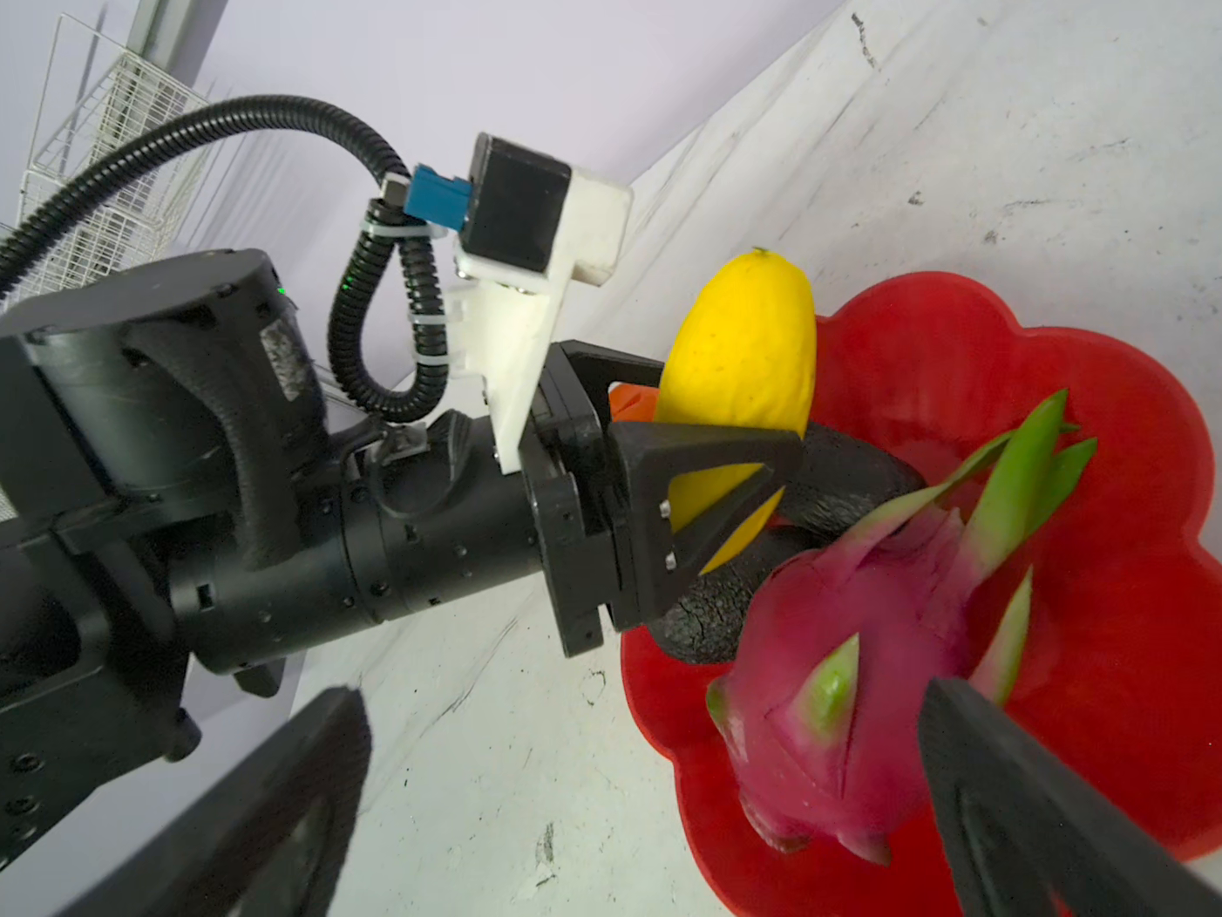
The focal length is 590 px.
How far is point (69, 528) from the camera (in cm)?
14.9
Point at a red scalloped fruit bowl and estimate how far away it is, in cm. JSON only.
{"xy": [1149, 693], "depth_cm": 18.0}
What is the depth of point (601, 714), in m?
0.37
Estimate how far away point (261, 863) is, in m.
0.07
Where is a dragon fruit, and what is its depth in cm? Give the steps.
Position in the image: (858, 614)
Edges: (752, 823), (1064, 391)
Apparent size = sqrt((1064 - 752)^2 + (823 - 391)^2) = 533 px
Physical size ≈ 19.3 cm
Depth = focal length * physical size / apparent size = 590 * 19.3 / 533 = 21.4 cm
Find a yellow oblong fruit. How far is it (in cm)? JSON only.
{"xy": [743, 356], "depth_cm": 20.1}
